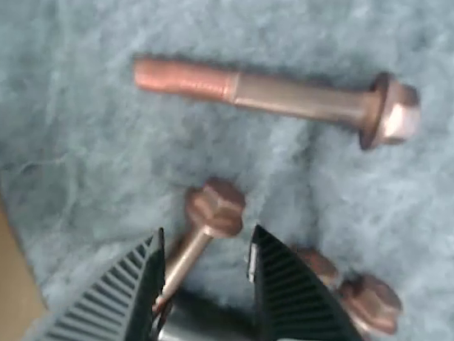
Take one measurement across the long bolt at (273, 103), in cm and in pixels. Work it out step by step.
Actual size ≈ 6.5 cm
Edges: (187, 97), (420, 114)
Size in pixels = sqrt((420 - 187)^2 + (114 - 97)^2) = 234 px
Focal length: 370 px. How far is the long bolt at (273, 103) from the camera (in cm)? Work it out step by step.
Distance from the camera = focal length * actual size / size in pixels = 370 * 6.5 / 234 = 10.3 cm
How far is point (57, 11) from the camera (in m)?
0.114
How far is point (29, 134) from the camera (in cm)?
13.0
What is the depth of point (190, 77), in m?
0.111
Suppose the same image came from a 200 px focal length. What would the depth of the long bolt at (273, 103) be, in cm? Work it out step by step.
Distance from the camera = focal length * actual size / size in pixels = 200 * 6.5 / 234 = 5.6 cm
